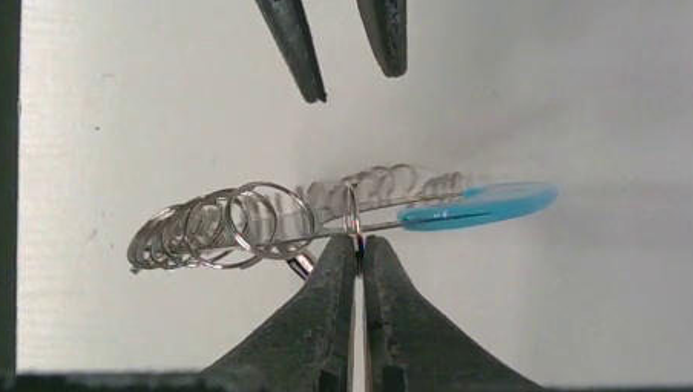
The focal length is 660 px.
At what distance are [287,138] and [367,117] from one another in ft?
0.14

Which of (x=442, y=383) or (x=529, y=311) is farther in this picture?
(x=529, y=311)

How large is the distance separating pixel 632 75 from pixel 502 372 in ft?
1.00

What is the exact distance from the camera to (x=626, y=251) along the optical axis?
1.154ft

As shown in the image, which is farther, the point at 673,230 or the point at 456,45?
the point at 673,230

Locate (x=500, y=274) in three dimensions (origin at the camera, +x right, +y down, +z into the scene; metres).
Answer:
(0.081, 0.041, 0.344)

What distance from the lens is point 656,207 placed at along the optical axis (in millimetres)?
351

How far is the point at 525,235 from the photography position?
0.34 meters

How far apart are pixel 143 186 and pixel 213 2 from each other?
9.5 cm

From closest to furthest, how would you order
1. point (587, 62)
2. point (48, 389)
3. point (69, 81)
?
1. point (48, 389)
2. point (69, 81)
3. point (587, 62)

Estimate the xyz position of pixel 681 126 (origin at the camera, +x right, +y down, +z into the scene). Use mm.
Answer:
(181, -38, 348)

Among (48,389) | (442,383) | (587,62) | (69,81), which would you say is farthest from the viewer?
(587,62)

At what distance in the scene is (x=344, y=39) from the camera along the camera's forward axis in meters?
0.32

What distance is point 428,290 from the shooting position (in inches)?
13.42

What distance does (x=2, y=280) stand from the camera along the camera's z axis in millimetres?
329

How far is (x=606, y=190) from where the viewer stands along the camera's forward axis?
0.35 meters

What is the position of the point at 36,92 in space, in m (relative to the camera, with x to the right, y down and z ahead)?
(-0.146, -0.049, 0.312)

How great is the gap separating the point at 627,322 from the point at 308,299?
0.30 metres

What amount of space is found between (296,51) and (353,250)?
0.04m

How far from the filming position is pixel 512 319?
1.141 feet

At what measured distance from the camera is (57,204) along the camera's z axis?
1.043 ft

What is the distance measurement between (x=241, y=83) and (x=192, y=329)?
0.407 ft

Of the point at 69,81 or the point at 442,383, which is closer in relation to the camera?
the point at 442,383
